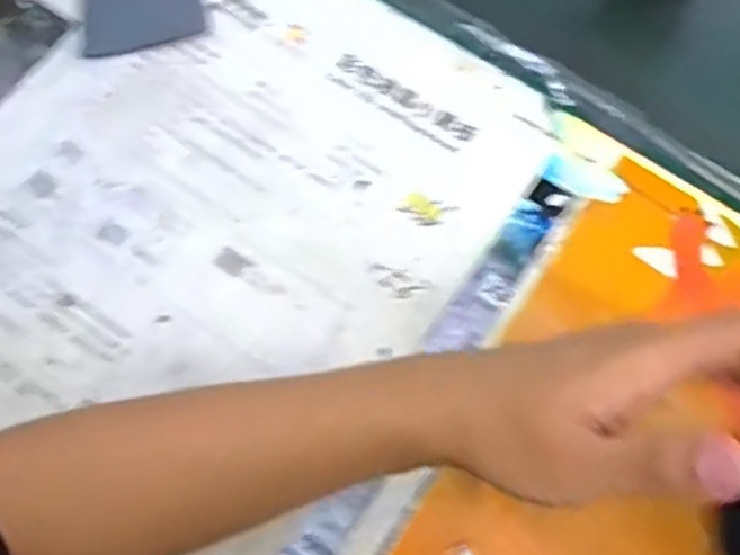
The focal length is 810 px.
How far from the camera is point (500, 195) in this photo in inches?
19.99

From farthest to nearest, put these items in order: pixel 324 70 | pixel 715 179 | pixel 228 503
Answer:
pixel 324 70 > pixel 715 179 > pixel 228 503

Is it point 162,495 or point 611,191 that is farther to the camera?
point 611,191

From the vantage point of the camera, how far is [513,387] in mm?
340

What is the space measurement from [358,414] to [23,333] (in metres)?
0.25

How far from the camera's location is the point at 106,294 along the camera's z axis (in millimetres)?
528

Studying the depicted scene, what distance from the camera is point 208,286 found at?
518mm

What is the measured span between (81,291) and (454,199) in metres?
0.23

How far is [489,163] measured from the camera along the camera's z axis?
51.3 centimetres

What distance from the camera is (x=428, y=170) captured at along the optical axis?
20.42 inches

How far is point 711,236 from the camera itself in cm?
48.2

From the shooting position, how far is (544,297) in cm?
48.7

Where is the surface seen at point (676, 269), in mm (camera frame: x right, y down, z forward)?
(189, -5, 477)

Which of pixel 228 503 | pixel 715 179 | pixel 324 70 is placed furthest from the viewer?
pixel 324 70

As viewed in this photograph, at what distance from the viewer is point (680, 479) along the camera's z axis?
283 millimetres

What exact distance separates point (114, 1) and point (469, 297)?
12.90 inches

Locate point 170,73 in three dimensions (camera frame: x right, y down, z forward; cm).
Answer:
(-12.9, -13.9, 56.0)

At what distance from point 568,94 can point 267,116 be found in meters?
0.20

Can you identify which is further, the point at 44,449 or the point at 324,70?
the point at 324,70

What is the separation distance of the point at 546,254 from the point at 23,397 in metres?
0.32

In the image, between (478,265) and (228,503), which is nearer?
(228,503)

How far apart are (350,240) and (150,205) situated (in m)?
0.13

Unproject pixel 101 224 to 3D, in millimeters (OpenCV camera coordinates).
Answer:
(-164, -37, 546)
